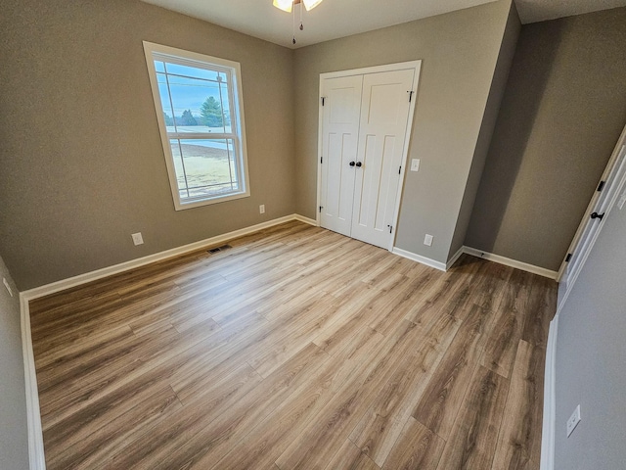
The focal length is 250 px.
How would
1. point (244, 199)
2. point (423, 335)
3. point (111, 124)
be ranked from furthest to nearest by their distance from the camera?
point (244, 199) → point (111, 124) → point (423, 335)

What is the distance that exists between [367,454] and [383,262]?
1.99 m

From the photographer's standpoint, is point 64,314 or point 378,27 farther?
point 378,27

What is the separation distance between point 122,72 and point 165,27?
0.62 meters

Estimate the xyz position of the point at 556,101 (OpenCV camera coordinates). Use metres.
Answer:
(2.28, -1.25, 2.32)

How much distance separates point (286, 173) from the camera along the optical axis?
3.92m

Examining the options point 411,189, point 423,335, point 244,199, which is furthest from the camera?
point 244,199

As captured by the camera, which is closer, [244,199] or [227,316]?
[227,316]

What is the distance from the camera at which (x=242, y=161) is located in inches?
131

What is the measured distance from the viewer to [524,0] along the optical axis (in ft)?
6.30

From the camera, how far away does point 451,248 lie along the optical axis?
108 inches

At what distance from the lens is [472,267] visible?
285cm

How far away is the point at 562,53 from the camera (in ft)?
7.26

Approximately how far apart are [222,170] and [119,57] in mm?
1394

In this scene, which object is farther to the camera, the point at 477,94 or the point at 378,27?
the point at 378,27

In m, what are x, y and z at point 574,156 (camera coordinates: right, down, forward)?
(2.48, -0.75, 2.34)

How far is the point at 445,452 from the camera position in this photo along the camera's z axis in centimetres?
120

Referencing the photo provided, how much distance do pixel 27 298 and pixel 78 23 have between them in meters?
2.31

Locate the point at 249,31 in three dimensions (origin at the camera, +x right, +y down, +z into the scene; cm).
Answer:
(-72, -233, 284)

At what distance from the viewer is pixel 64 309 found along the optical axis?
2059 mm

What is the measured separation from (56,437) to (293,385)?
1.19 meters

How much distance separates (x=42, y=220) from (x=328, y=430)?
2749mm

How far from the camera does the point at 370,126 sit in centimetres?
297
